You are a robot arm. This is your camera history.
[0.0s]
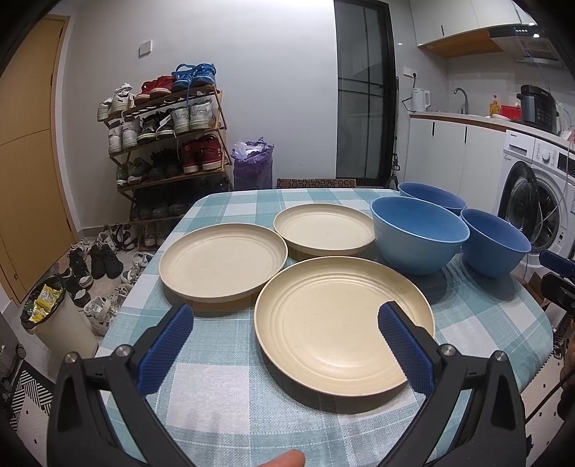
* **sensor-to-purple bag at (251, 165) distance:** 36.2in
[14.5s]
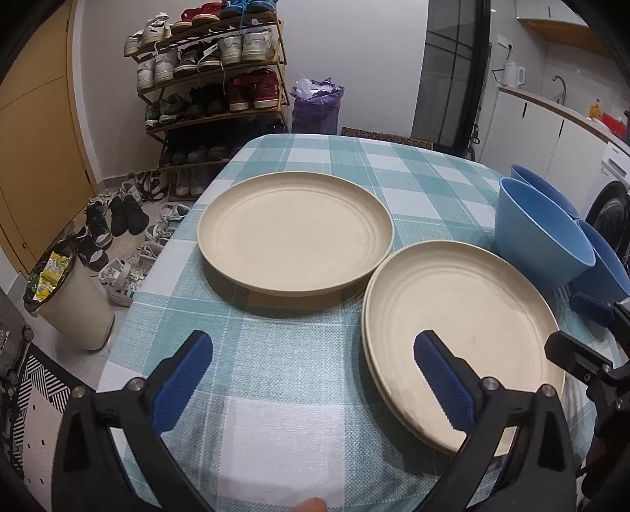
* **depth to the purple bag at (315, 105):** 28.1in
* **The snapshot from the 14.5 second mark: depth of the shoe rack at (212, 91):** 31.0in
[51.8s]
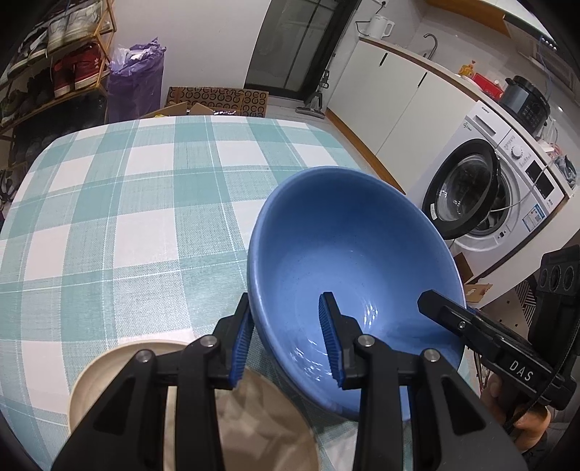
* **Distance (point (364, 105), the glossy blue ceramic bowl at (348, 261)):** 64.8in
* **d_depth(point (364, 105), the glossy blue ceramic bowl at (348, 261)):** 46.4in
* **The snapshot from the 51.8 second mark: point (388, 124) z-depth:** 48.5in
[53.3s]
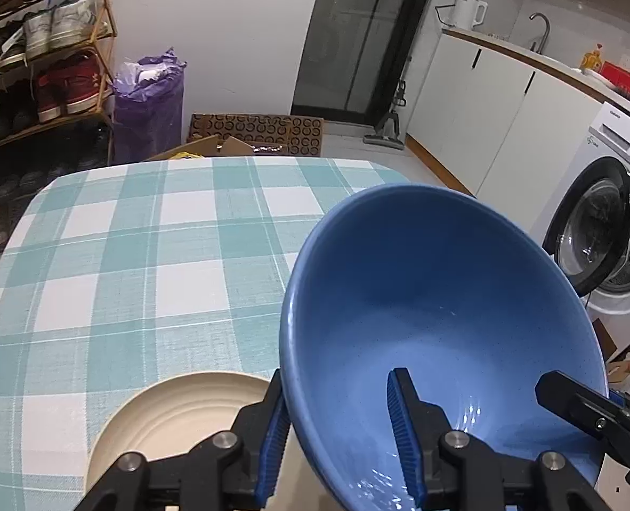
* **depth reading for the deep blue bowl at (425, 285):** 7.1in
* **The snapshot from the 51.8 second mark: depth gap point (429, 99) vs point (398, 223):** 28.3in
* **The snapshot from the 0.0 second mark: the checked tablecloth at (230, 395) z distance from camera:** 6.1in
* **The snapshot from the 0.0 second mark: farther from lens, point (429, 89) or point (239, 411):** point (429, 89)
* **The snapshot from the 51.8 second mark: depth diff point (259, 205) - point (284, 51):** -37.6in
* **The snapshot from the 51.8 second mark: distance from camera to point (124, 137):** 11.2in
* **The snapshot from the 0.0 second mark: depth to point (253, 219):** 19.0in
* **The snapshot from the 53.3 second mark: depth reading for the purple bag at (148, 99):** 25.8in
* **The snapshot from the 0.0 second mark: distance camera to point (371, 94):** 62.8in
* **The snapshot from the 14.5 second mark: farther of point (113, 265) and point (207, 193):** point (113, 265)
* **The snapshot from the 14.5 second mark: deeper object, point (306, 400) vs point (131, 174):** point (131, 174)
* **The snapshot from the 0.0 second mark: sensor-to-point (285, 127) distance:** 45.2in
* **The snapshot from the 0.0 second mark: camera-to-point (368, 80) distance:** 60.0in
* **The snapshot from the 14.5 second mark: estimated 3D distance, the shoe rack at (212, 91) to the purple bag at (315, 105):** 19.2in
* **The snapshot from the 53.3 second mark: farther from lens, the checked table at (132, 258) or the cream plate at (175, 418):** the checked table
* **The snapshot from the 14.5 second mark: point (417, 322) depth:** 6.9in
